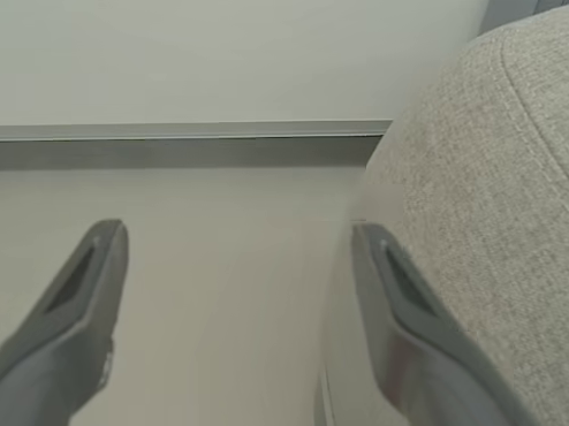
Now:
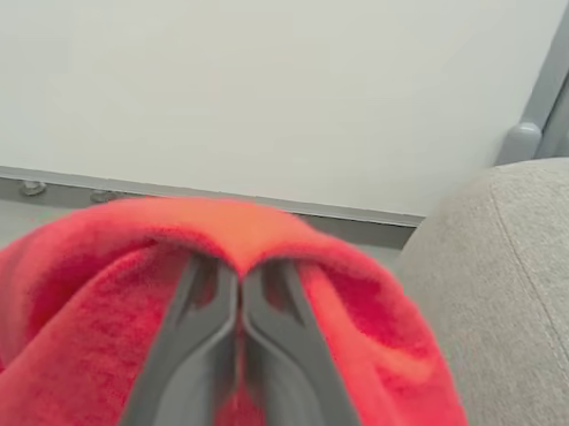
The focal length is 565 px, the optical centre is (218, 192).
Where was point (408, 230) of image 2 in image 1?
[372, 140]
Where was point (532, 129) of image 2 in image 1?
out of view
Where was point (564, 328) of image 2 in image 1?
out of view
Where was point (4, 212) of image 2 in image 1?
out of view
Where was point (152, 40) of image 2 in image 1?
out of view
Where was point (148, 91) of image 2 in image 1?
out of view
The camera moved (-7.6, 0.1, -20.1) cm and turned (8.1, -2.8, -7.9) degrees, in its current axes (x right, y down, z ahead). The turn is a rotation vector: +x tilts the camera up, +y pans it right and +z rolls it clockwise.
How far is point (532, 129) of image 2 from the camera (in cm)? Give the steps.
In image 1: out of view, so can't triangulate
Depth by eye ≈ 65.9 cm
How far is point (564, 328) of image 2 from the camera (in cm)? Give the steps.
In image 1: out of view, so can't triangulate
Depth by eye ≈ 29.5 cm
